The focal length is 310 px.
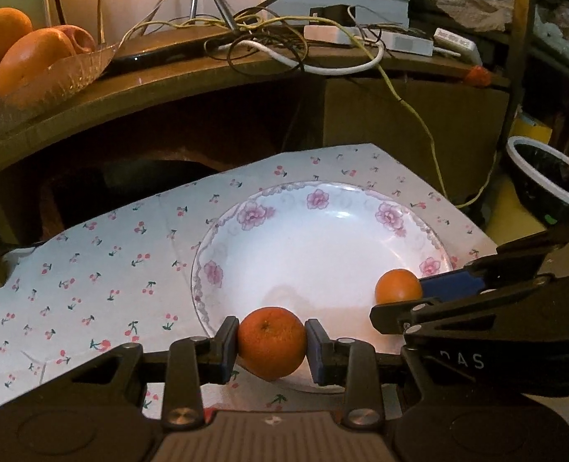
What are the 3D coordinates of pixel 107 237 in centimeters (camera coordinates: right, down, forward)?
(-17.4, 0.4, 26.9)

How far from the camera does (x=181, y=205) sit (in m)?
0.299

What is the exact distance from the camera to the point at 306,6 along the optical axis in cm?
52.4

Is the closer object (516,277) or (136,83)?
(516,277)

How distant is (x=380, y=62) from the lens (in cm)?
33.5

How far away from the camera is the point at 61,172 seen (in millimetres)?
290

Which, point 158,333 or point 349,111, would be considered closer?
point 158,333

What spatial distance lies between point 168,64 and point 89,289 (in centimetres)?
26.2

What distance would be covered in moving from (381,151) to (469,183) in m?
0.281

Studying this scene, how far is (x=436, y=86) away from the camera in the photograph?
379 mm

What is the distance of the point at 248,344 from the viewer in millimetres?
126

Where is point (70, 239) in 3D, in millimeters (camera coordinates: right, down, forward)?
(-225, 5, 268)

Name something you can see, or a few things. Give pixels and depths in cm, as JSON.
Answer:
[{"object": "cherry-print cloth", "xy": [103, 263], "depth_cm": 24.4}, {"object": "raised wooden shelf", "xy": [186, 78], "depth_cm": 25.0}]

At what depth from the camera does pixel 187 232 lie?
0.272 meters

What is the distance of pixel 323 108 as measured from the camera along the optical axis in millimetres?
350

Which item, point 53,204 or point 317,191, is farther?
point 53,204

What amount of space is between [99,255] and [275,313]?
0.205 m

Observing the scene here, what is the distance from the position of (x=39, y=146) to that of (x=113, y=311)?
167 mm
